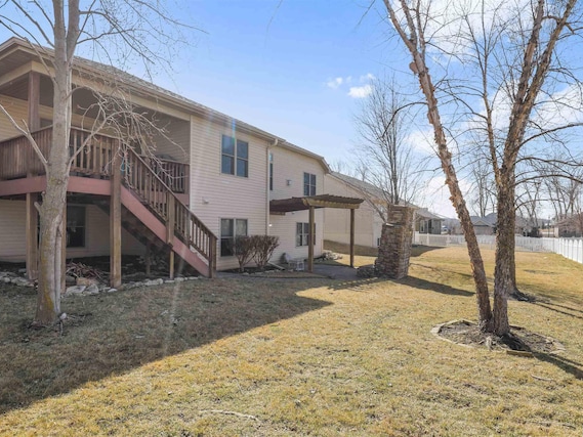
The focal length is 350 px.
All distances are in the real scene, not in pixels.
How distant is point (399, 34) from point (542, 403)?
5.14 metres

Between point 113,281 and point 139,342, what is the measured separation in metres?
3.44

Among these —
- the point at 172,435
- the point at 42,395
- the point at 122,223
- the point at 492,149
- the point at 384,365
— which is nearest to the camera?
the point at 172,435

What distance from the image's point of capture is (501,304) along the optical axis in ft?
16.9

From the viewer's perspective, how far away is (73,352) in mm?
4354

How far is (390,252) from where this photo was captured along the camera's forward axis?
12.3m

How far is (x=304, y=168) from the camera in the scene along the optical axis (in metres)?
17.1

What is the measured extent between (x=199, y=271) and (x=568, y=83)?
29.3 ft

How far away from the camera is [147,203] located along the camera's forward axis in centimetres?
825

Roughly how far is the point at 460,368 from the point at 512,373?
0.56 metres

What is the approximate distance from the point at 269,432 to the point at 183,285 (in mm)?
6266

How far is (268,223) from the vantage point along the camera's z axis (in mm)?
14317

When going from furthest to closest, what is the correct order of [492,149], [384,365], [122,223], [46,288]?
1. [122,223]
2. [492,149]
3. [46,288]
4. [384,365]

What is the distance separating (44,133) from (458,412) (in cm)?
821

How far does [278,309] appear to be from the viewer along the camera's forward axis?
6901 millimetres

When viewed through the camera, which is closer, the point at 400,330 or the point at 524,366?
the point at 524,366

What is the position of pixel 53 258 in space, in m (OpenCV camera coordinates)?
(-3.51, 0.59, 5.36)

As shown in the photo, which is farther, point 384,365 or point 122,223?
point 122,223

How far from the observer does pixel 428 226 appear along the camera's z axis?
152 ft

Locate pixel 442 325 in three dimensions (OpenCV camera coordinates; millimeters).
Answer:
(2570, 1832, 5936)

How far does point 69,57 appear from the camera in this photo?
5523mm

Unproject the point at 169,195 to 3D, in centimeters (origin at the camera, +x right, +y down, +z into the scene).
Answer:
(-291, -54, 859)
